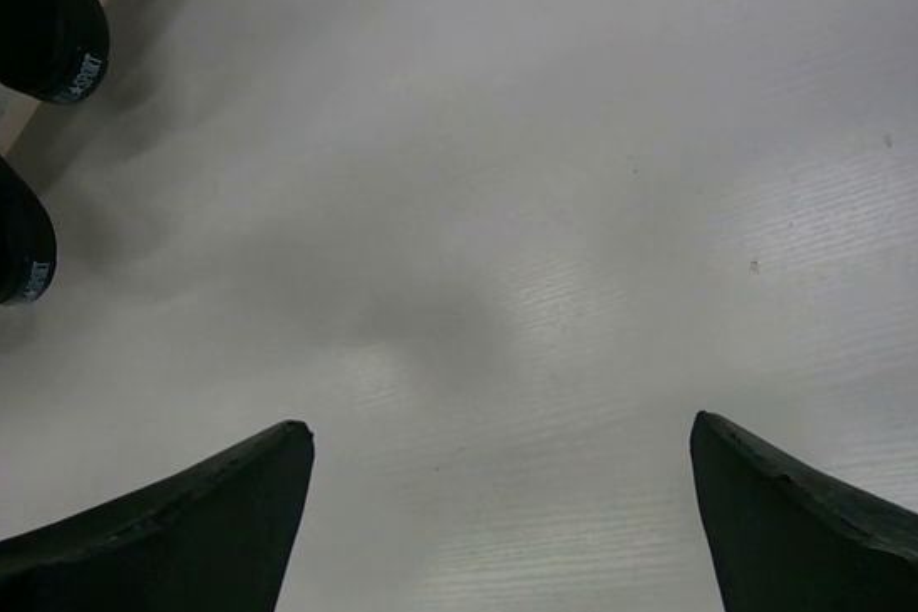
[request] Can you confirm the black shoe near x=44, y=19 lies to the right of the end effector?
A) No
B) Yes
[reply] A
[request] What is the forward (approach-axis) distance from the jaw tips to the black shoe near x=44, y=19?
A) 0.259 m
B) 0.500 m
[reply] A
